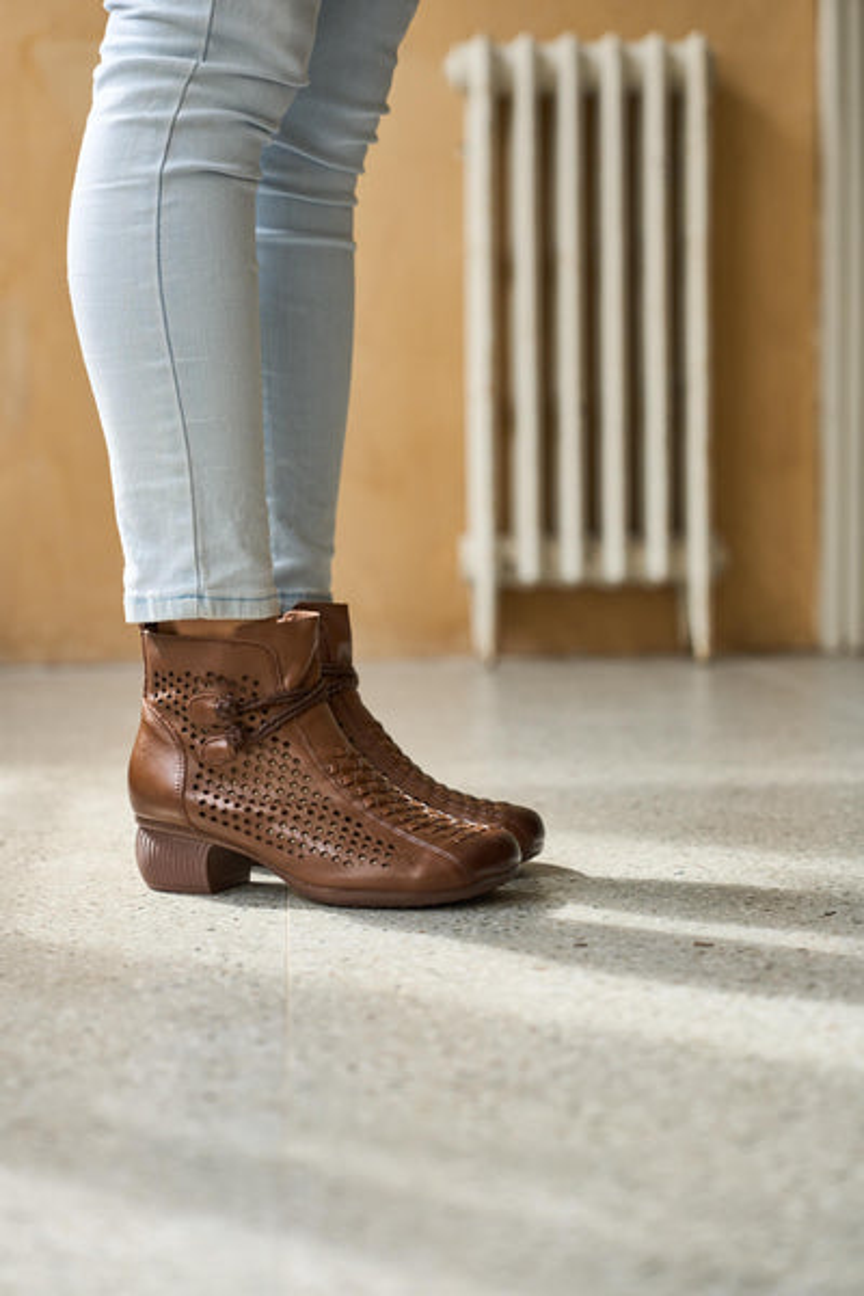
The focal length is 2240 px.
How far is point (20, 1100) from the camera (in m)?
1.095
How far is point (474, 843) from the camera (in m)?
1.400
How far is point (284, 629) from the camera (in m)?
1.428
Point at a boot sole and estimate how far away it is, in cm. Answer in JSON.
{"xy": [236, 867], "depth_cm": 147.4}
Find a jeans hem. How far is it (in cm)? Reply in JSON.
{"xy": [199, 608], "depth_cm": 141.0}
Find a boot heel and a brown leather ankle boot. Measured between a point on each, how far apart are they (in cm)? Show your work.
Boot heel: at (186, 862), depth ≈ 145.3 cm
Brown leather ankle boot: at (281, 780), depth ≈ 142.8 cm
Gap across the image ≈ 8.4 cm
Depth gap = 145.3 - 142.8 = 2.5 cm
Total distance = √(gap across the image² + depth gap²) = √(8.4² + 2.5²) = 8.8 cm
